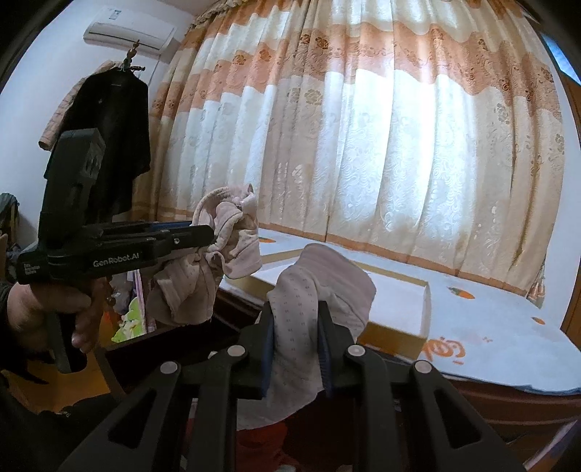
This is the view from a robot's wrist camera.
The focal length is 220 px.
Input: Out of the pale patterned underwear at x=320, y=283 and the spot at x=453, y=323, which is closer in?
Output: the pale patterned underwear at x=320, y=283
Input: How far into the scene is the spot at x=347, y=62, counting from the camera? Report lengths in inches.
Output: roughly 25.7 inches
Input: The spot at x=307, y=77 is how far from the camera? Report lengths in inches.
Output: roughly 28.5 inches
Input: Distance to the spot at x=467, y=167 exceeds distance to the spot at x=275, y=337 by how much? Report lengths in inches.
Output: roughly 16.4 inches
